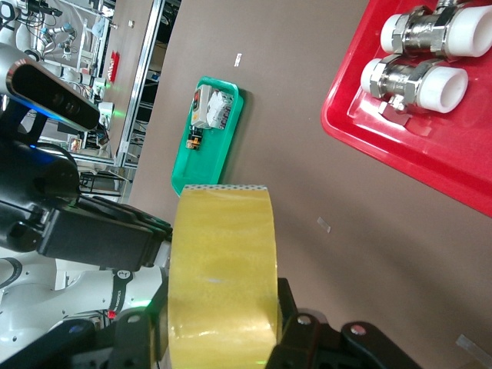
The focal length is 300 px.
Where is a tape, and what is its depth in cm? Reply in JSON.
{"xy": [223, 310], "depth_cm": 12.9}
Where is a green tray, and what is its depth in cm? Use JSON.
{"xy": [197, 167], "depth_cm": 82.9}
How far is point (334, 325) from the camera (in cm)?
38.9
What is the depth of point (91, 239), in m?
0.201
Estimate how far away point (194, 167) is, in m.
0.850
